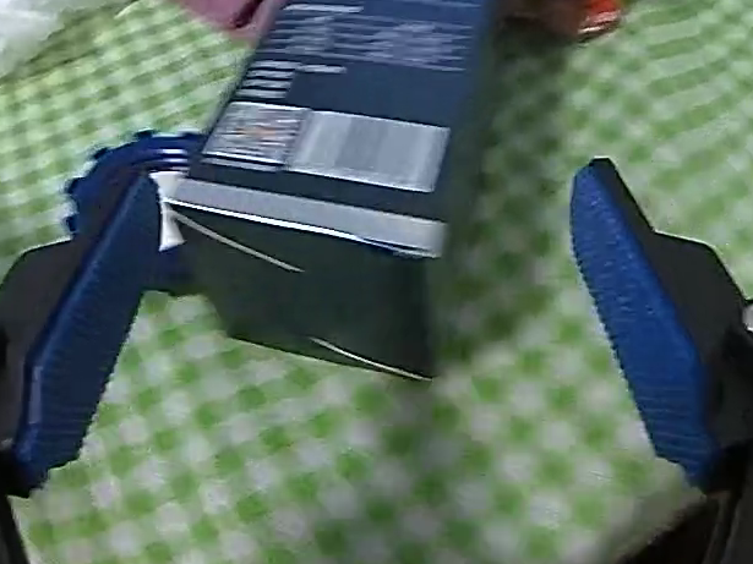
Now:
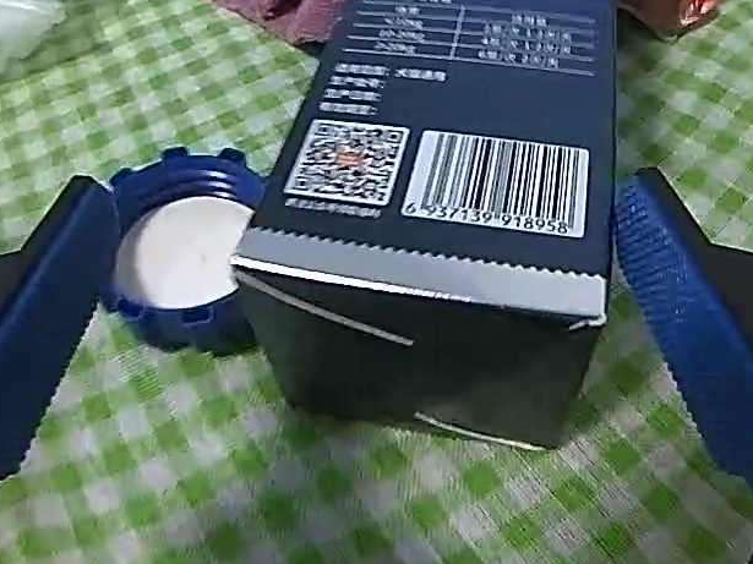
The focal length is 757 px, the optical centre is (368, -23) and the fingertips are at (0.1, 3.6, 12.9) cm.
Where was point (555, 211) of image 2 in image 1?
[410, 172]
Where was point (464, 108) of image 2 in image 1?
[354, 94]
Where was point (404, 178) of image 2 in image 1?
[298, 144]
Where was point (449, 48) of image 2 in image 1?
[349, 49]
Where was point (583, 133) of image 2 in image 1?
[446, 116]
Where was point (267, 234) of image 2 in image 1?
[194, 183]
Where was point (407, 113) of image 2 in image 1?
[308, 97]
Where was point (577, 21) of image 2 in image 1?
[457, 28]
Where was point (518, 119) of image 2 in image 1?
[395, 103]
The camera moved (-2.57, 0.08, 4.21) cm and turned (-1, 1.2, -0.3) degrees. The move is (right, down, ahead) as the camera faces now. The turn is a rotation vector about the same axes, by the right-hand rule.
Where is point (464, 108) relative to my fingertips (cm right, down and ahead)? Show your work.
Same point in image 1: (354, 94)
Lens distortion: small
With the camera's turn undone = (354, 94) rotated by (1, -1.2, 0.3) degrees = (338, 80)
Shift in x = 338 − 464 = -126 px
Pixels from centre = 338 − 368 = -30 px
Depth = (focal length × move right − pixels from centre × move ahead) ÷ shift = (757 × (-2.57) − (-30) × 4.21) ÷ (-126) = (-1945.49 − (-126.3)) ÷ (-126) = -1819.19 ÷ (-126) = 14.4 cm
Right of the camera = (x − centre x) × depth ÷ focal length = (464 − 368) × 14.4 ÷ 757 = 1.8 cm
Down from the camera = (y − centre y) × depth ÷ focal length = (108 − (-23)) × 14.4 ÷ 757 = 2.5 cm
From the fingertips = (right, down, depth) − fingertips = (1.8, 2.5, 14.4) − (0.1, 3.6, 12.9) = (1.7, -1.1, 1.5) cm
Between the fingers? no
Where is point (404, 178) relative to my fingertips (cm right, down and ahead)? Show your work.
Same point in image 1: (298, 144)
Lens distortion: small
With the camera's turn undone = (298, 144) rotated by (1, -1.2, 0.3) degrees = (281, 130)
Shift in x = 281 − 404 = -123 px
Pixels from centre = 281 − 368 = -87 px
Depth = (focal length × move right − pixels from centre × move ahead) ÷ shift = (757 × (-2.57) − (-87) × 4.21) ÷ (-123) = (-1945.49 − (-366.27)) ÷ (-123) = -1579.22 ÷ (-123) = 12.8 cm
Right of the camera = (x − centre x) × depth ÷ focal length = (404 − 368) × 12.8 ÷ 757 = 0.6 cm
Down from the camera = (y − centre y) × depth ÷ focal length = (178 − (-23)) × 12.8 ÷ 757 = 3.4 cm
From the fingertips = (right, down, depth) − fingertips = (0.6, 3.4, 12.8) − (0.1, 3.6, 12.9) = (0.5, -0.2, -0.1) cm
Between the fingers? yes
